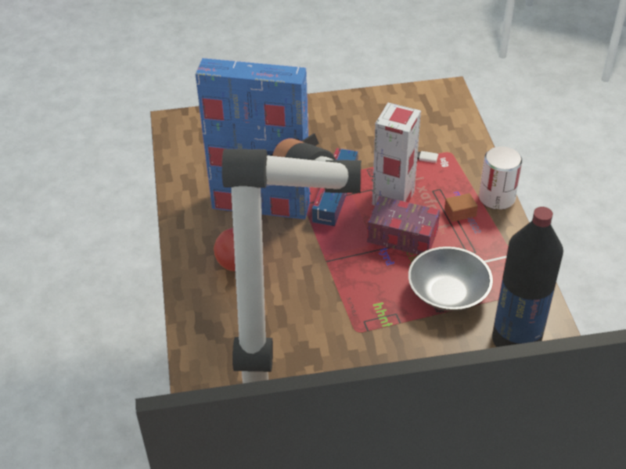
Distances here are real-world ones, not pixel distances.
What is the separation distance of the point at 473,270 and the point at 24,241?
5.413 ft

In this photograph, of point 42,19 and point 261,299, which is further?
point 42,19

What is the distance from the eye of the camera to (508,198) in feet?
6.342

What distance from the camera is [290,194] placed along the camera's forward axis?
1903 mm

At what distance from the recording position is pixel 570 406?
1298 millimetres

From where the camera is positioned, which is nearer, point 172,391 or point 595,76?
point 172,391

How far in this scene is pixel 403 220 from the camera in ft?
6.100

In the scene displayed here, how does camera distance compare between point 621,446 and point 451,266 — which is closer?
point 621,446

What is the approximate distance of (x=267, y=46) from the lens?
3.670 meters

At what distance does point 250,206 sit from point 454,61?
2381mm

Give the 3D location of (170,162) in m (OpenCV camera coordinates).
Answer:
(-0.304, -0.155, 2.077)

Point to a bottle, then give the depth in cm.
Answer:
(528, 281), 155.8 cm

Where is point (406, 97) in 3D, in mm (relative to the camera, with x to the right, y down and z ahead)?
(214, -314, 2222)

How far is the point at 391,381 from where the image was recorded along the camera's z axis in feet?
3.900

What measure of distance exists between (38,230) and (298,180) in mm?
1763

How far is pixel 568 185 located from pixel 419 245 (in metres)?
1.402

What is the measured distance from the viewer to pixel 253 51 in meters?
3.646

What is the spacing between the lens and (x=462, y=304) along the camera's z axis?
1777mm
